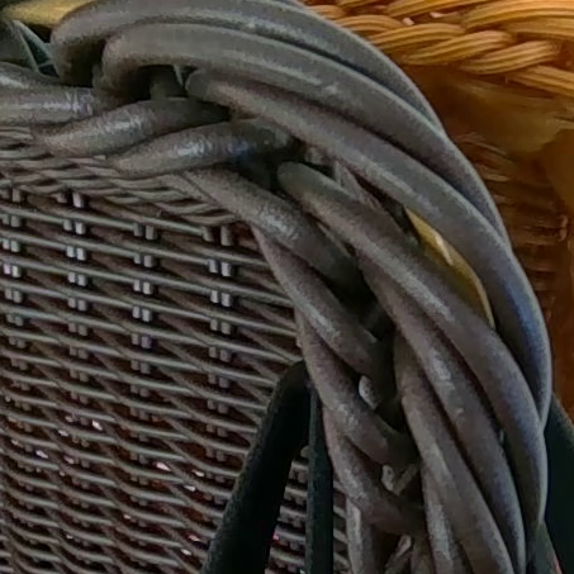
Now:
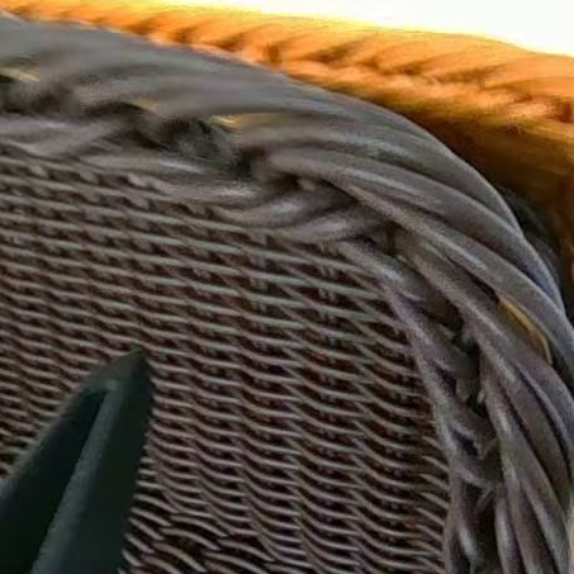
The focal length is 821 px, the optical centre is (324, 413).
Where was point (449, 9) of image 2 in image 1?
out of view
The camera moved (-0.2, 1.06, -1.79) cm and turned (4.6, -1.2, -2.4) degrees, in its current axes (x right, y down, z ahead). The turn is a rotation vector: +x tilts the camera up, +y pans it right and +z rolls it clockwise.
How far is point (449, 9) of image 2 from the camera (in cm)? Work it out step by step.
In image 1: out of view, so can't triangulate
Depth by eye ≈ 26.8 cm
